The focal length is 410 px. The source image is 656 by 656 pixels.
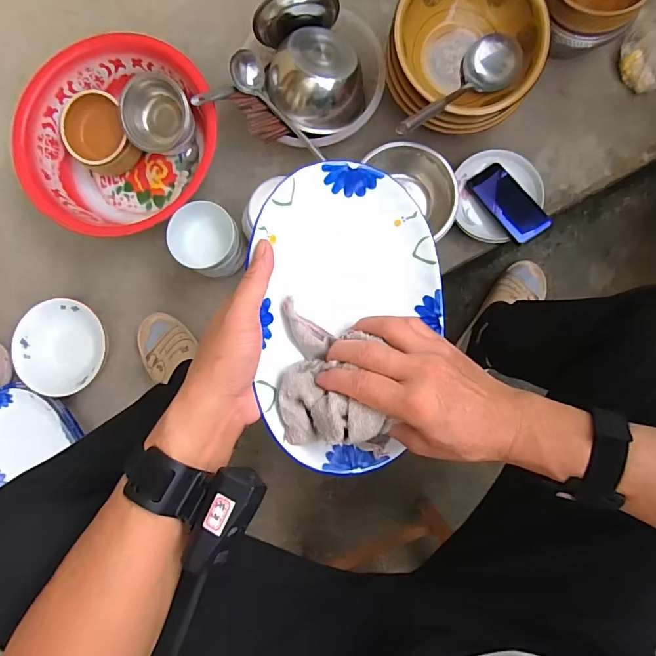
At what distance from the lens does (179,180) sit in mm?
837

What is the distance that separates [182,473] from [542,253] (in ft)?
2.864

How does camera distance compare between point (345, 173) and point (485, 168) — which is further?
point (485, 168)

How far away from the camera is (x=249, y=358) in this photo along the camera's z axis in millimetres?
309

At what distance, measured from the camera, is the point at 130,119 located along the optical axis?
77.8 cm

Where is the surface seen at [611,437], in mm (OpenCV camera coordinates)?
(199, 77, 289)

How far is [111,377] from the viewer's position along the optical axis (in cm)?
83.4

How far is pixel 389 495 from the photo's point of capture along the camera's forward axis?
81.3cm

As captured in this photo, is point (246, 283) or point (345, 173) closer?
point (246, 283)

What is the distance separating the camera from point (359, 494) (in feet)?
2.723

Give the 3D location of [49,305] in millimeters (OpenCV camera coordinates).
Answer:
(-527, -43, 780)

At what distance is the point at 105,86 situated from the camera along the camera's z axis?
82.0 cm

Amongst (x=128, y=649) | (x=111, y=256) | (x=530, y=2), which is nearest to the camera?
(x=128, y=649)

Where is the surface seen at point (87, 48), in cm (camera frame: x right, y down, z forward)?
(-46.3, -53.9, 79.3)

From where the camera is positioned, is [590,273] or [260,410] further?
[590,273]

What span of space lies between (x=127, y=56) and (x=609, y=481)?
0.997 meters

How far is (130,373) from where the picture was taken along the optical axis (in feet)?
2.801

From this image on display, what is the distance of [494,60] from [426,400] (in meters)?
0.691

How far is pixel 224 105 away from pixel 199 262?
313mm

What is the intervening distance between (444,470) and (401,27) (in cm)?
81.7

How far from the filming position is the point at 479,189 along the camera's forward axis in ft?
2.594

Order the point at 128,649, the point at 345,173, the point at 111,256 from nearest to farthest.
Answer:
the point at 128,649 → the point at 345,173 → the point at 111,256

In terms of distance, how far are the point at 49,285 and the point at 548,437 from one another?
938 millimetres
